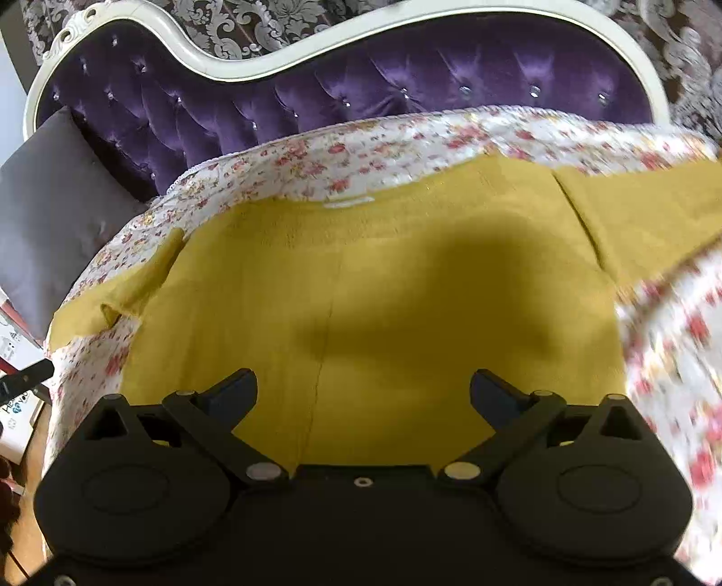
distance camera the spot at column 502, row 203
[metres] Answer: 0.255 m
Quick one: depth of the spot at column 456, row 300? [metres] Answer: 0.219 m
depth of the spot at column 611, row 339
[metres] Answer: 0.164 m
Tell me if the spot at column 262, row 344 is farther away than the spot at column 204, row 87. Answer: No
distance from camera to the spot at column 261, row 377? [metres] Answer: 0.220 m
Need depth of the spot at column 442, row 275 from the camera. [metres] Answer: 0.234 m
